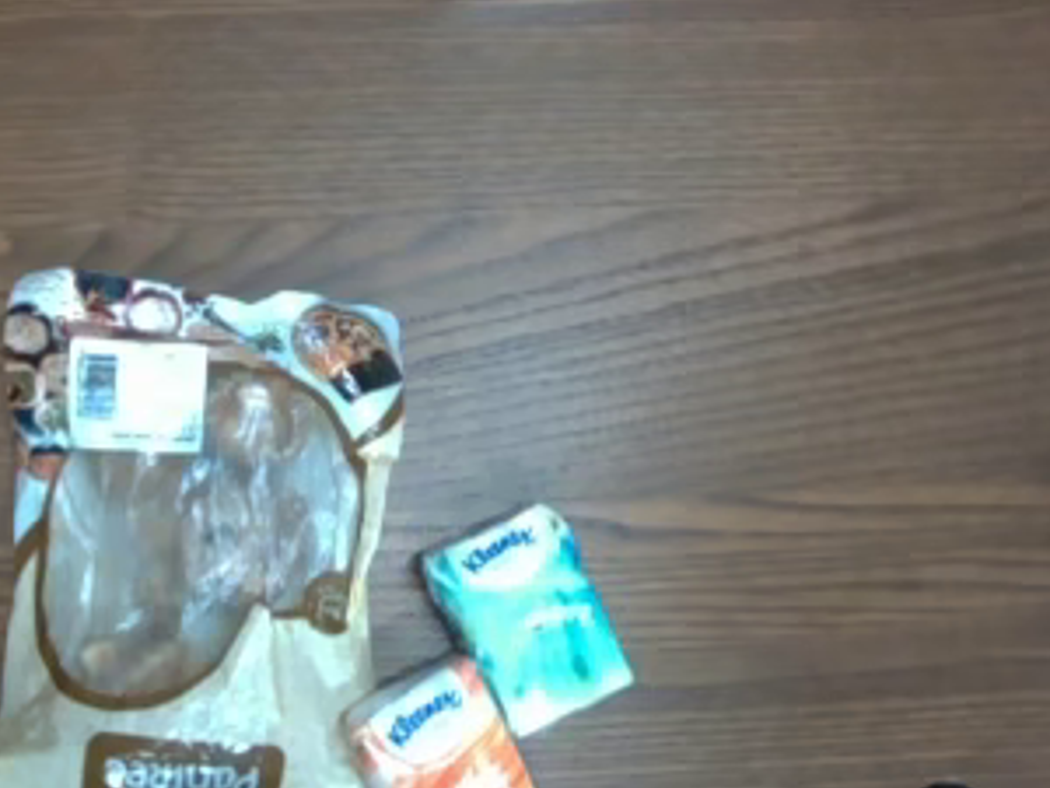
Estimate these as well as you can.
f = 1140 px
Q: How about the white barcode sticker seen at (134, 376), does it exceed 2cm across?
A: Yes.
Q: Before I go further, how long is the teal tissue pack seen at (509, 583)? In centimetres, please. Number only.
A: 7.2
Q: How wide should I open the fingers to get around the teal tissue pack seen at (509, 583)? In centimetres, please. Number only.
A: 5.1
Q: What's the range from the camera to the teal tissue pack seen at (509, 583)? In centimetres, please. Number only.
A: 41.3
Q: For the log: distance between the white barcode sticker seen at (134, 376) and the teal tissue pack seen at (509, 583)? In centimetres, please. Number only.
A: 15.4
